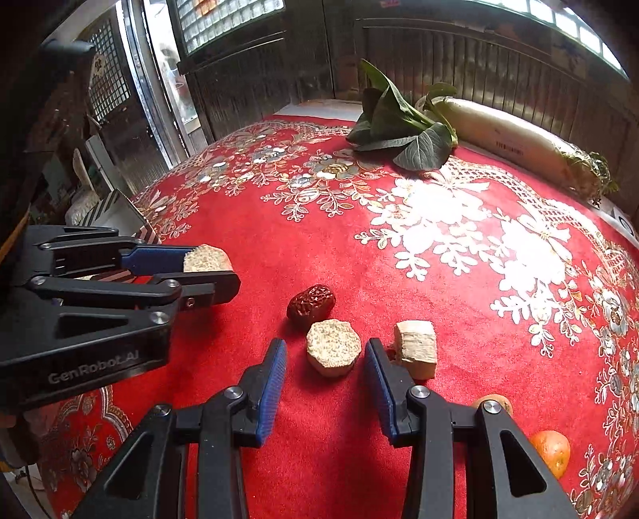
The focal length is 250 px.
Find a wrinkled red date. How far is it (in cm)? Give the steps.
Position in the image: (310, 302)
Edges: (289, 320), (333, 293)
Size in pixels = √((333 − 289)² + (320 − 293)²) = 52 px
Physical size ≈ 2.9 cm
Distance from the camera = focal length × physical size / size in pixels = 250 × 2.9 / 52 = 13.9 cm
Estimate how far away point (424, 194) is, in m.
0.200
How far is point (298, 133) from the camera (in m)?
0.331
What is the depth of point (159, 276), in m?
0.093
